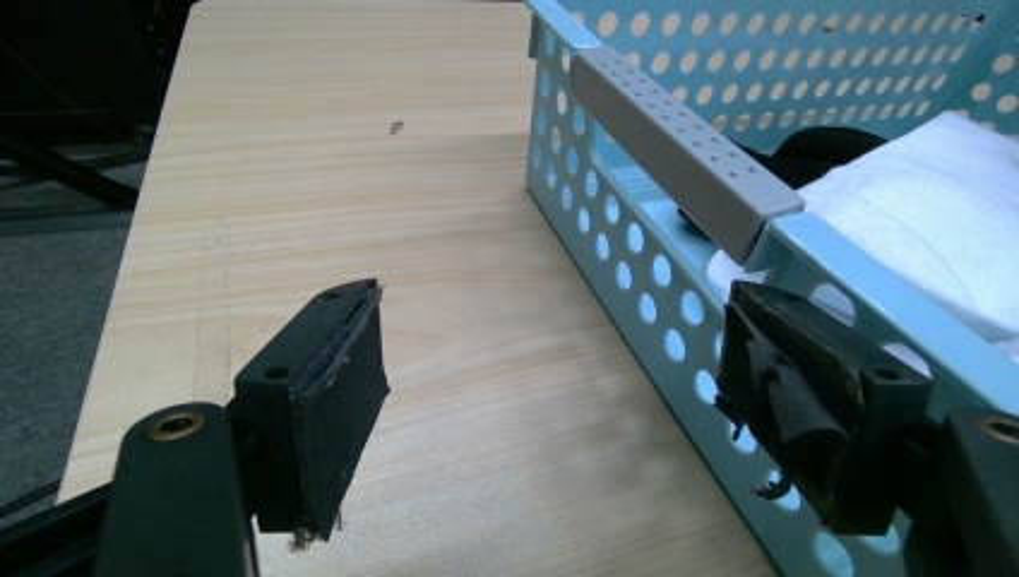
**check: width of the grey handle < 0.026 m?**
yes

